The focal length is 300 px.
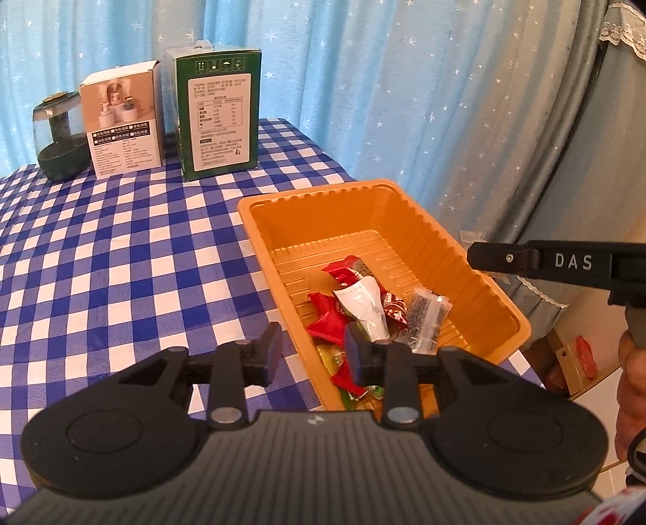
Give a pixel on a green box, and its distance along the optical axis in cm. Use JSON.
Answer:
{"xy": [218, 117], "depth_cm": 40.1}

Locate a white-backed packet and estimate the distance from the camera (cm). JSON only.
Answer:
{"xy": [363, 307], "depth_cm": 27.0}

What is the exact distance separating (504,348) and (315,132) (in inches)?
30.18

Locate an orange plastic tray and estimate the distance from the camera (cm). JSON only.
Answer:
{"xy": [408, 210], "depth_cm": 36.5}

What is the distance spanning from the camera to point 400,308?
0.286m

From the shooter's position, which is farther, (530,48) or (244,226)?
(530,48)

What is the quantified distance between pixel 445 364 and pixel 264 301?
0.246 meters

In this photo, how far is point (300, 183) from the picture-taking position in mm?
467

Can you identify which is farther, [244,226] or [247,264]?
[247,264]

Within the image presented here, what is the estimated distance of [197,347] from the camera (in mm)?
259

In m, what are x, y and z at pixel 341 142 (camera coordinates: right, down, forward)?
(0.076, -0.329, 0.832)

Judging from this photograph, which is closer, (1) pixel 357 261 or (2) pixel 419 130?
(1) pixel 357 261

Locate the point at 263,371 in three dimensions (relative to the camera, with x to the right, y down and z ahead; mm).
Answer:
(-16, 37, 91)

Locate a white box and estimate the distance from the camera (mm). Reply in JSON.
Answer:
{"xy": [123, 121], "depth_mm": 394}

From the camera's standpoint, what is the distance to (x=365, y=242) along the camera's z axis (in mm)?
393

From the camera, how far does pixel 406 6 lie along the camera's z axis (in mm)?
543

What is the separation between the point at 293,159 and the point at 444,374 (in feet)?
1.668

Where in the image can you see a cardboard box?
[573,360]

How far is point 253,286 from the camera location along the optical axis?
0.320m

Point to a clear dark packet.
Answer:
(426,317)

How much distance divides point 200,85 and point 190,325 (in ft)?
1.048

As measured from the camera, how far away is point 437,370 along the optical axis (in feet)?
0.286

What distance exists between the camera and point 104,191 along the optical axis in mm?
408
